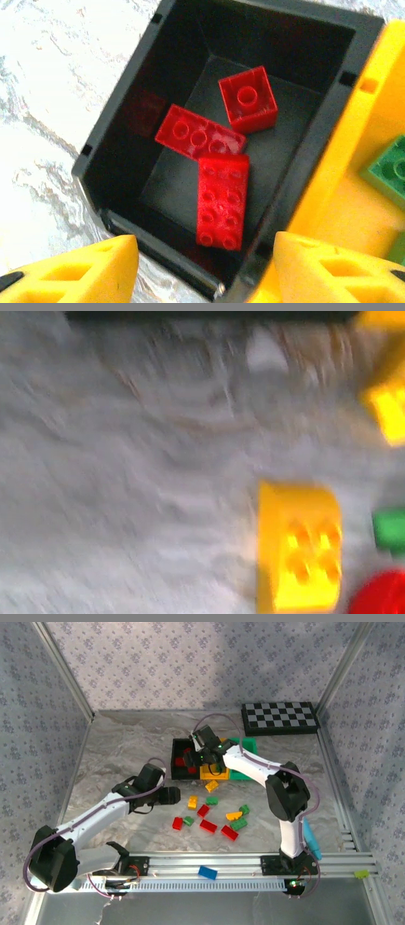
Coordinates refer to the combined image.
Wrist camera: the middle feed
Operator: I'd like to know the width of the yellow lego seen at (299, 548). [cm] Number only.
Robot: 3.7
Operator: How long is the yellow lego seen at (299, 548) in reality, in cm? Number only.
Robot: 5.8
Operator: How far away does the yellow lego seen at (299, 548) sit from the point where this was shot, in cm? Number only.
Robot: 18.1
